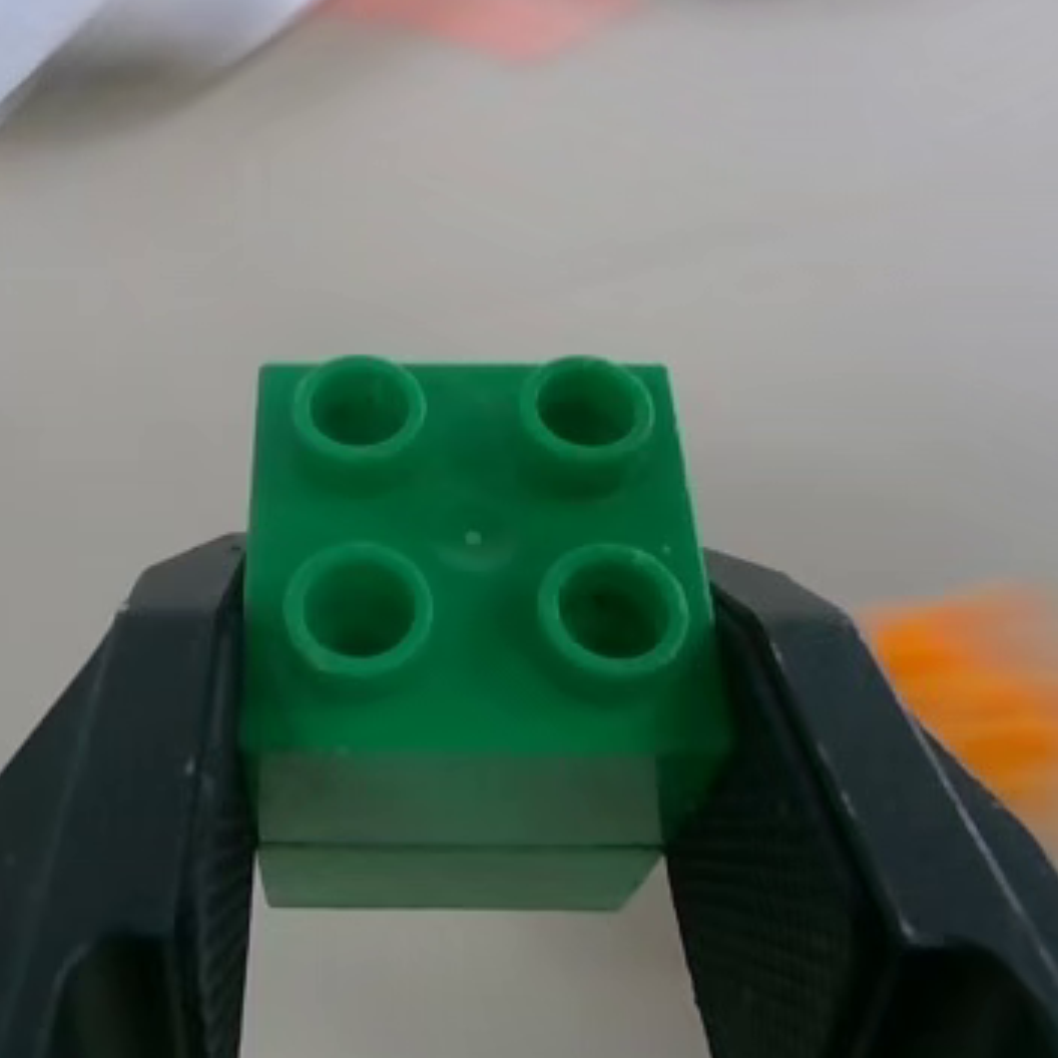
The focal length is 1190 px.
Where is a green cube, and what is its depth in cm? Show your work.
Pixel: (473, 605)
Edges: (247, 632), (713, 632)
Size in pixels = 713 - 247 = 466 px
True size ≈ 3.1 cm
Distance = focal length * true size / size in pixels = 1190 * 3.1 / 466 = 7.9 cm
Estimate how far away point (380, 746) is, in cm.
7.6
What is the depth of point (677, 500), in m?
0.085
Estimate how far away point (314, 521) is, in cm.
8.5
